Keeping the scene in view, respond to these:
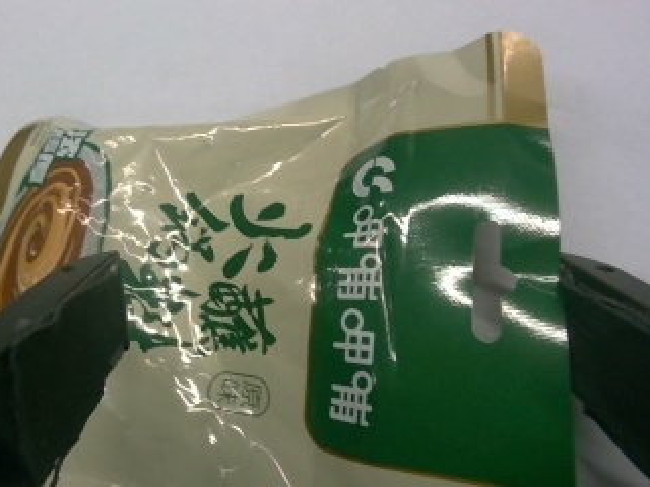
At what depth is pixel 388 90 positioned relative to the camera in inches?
4.58

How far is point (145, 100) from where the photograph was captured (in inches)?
6.88

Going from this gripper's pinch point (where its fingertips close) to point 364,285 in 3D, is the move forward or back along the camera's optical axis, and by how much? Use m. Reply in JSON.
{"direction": "back", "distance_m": 0.020}

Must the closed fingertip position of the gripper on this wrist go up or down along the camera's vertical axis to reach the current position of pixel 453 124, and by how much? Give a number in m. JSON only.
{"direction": "up", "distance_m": 0.032}

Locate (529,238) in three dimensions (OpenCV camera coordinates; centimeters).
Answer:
(3.8, -0.1, 8.6)

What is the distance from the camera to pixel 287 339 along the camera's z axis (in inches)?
3.94

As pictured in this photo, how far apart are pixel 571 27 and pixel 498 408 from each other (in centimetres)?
12.6

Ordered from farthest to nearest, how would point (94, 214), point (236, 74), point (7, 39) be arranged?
point (7, 39)
point (236, 74)
point (94, 214)

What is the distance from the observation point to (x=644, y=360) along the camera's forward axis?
0.220 feet

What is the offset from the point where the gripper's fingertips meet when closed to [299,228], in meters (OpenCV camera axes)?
(-0.006, -0.010, -0.005)

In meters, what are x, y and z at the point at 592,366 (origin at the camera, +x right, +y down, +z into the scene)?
(0.043, 0.020, 0.076)

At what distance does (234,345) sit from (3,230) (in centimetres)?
8.8

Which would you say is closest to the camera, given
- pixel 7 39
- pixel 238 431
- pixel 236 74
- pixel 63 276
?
pixel 63 276

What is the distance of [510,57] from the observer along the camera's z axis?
100mm

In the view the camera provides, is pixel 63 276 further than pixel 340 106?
No

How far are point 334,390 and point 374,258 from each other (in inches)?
1.12

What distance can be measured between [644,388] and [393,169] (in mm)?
58

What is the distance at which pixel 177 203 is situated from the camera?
12.1 centimetres

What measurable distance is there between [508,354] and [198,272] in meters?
0.075

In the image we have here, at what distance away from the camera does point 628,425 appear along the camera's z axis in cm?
7.1

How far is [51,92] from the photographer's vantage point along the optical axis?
0.628 feet

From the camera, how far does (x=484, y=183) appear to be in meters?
0.091

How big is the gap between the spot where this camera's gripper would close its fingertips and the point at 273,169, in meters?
0.032

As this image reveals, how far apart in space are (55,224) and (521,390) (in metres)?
0.125

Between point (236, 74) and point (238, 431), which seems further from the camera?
point (236, 74)

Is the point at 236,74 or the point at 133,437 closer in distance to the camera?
the point at 133,437

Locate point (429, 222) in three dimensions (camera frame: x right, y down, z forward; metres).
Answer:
(0.021, -0.004, 0.092)
